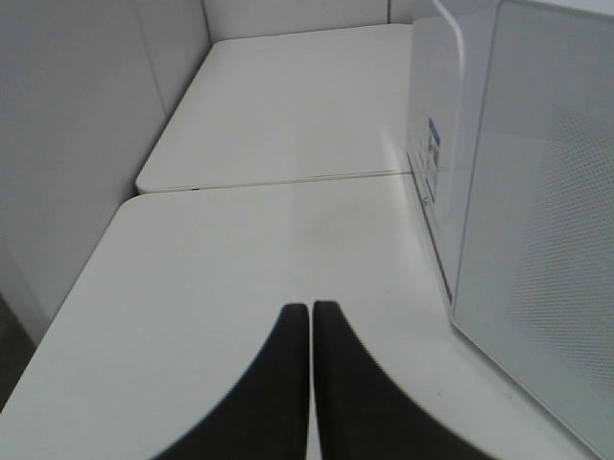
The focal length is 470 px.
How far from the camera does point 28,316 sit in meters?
0.436

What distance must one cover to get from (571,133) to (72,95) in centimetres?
45.7

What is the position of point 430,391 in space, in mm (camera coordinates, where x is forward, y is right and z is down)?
(342, 90, 131)

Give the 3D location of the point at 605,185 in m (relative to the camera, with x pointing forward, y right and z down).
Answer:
(0.221, 0.139, -0.011)

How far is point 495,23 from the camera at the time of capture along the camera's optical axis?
241 millimetres

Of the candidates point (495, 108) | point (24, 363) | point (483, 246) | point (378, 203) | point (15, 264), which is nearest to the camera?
point (495, 108)

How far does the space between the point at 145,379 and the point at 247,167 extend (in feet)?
1.031

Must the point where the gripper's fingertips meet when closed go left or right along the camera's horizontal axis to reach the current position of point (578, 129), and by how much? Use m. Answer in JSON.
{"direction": "right", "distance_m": 0.128}

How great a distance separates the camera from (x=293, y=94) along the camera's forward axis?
2.616 feet

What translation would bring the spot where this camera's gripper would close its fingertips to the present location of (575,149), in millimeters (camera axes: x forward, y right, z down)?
(107, 129, -60)

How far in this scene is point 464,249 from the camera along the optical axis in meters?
0.328

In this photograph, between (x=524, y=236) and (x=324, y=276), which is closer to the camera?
(x=524, y=236)

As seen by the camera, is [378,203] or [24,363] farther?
[378,203]

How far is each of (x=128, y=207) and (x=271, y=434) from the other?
55.2 cm

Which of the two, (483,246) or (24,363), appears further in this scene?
(24,363)

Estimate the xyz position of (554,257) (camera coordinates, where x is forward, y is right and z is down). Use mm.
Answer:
(261, 136, 26)

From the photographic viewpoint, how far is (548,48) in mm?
223

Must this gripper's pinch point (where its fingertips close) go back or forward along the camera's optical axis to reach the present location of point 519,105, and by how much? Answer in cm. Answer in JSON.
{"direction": "forward", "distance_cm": 12.6}

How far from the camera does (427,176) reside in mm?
434

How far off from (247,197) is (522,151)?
0.362 m

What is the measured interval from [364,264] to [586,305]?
22.1cm

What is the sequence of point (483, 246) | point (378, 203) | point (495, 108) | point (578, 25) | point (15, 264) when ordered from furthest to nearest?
point (378, 203), point (15, 264), point (483, 246), point (495, 108), point (578, 25)

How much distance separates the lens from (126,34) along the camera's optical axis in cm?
62.0

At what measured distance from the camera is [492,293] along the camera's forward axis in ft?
1.044

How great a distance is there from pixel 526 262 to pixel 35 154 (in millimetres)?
406

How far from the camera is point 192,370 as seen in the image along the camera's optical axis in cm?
37.8

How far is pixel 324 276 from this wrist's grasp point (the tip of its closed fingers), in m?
0.328
